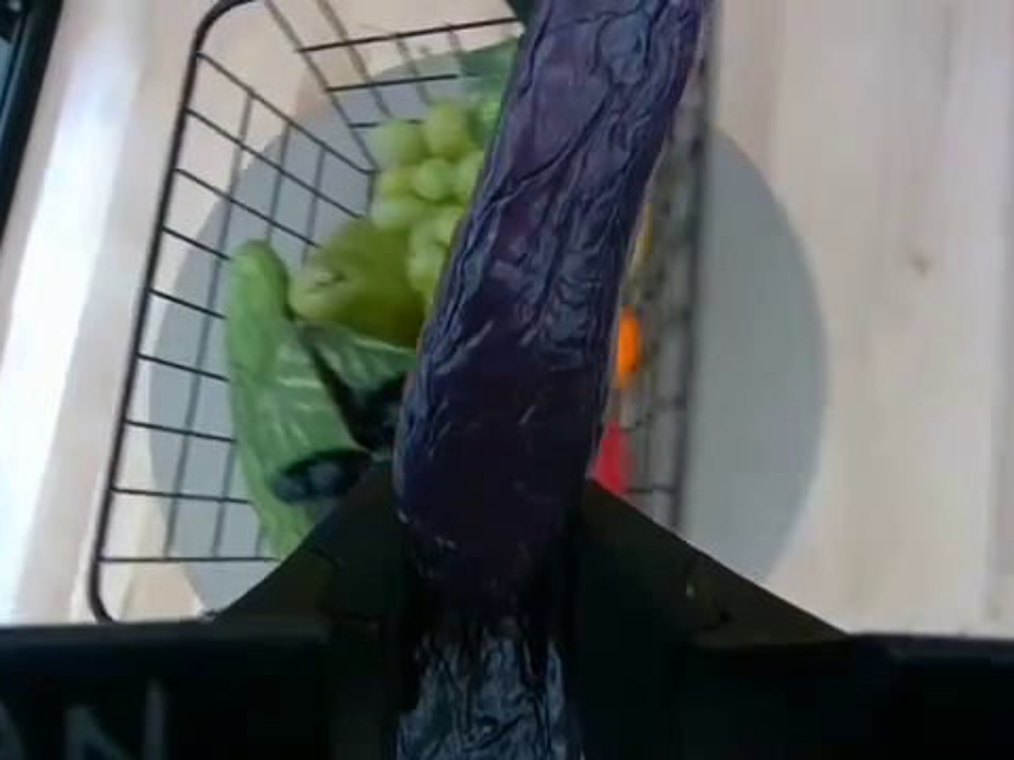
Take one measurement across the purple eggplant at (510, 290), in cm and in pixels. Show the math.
Actual size: about 2.0 cm
Edges: (444, 274), (614, 317)
Apparent size = sqrt((614 - 444)^2 + (317 - 274)^2) = 175 px
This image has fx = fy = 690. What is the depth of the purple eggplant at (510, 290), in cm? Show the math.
Depth = focal length * actual size / apparent size = 690 * 2.0 / 175 = 7.9 cm
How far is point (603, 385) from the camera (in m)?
0.080
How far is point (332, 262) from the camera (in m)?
0.329
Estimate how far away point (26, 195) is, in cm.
55.3
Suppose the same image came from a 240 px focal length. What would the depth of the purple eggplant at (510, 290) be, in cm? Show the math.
Depth = focal length * actual size / apparent size = 240 * 2.0 / 175 = 2.7 cm
